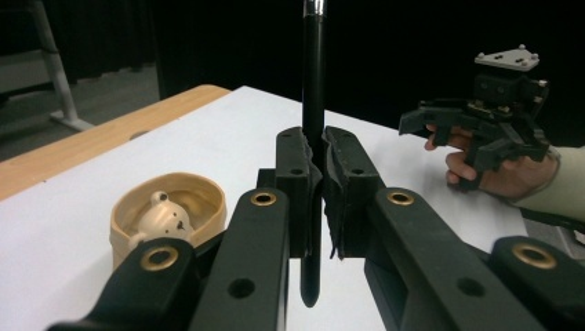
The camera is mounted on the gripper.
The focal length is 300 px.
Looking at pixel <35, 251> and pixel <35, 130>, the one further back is pixel <35, 130>.
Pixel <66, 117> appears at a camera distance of 1.517 m.
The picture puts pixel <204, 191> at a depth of 0.236 m.
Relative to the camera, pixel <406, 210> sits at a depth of 0.069 m.
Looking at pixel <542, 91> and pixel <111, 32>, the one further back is pixel <111, 32>.
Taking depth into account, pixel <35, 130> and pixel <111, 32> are 0.909 m apart.
